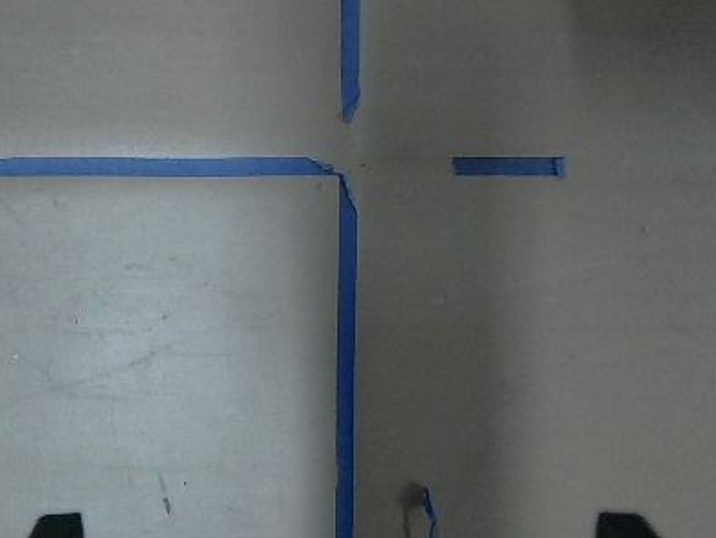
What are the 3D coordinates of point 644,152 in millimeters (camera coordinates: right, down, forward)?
(153, -63, 463)

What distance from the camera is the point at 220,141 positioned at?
17.47 inches

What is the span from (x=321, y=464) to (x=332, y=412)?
32mm

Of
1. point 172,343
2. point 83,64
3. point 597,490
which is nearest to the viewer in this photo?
point 83,64

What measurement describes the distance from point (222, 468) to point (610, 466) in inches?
8.68

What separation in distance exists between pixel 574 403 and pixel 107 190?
0.286 metres

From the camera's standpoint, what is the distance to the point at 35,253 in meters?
0.448

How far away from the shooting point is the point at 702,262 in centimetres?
47.7

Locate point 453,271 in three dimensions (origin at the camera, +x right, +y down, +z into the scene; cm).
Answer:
(5.2, 0.1, 46.8)

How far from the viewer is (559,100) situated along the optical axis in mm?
454

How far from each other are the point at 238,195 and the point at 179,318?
7.7 cm

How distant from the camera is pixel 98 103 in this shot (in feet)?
1.426

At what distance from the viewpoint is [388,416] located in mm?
482

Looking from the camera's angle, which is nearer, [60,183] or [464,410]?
[60,183]

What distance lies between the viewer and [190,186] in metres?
0.447

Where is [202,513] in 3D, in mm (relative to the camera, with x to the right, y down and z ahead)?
(-90, 141, 485)

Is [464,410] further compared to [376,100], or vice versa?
[464,410]

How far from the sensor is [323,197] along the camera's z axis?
45.4cm

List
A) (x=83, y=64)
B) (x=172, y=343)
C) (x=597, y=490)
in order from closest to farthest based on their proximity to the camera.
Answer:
(x=83, y=64) < (x=172, y=343) < (x=597, y=490)

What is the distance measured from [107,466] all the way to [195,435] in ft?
0.178

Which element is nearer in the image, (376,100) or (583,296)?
(376,100)

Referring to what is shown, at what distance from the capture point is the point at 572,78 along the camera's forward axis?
0.452 metres

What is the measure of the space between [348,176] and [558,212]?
0.115 meters
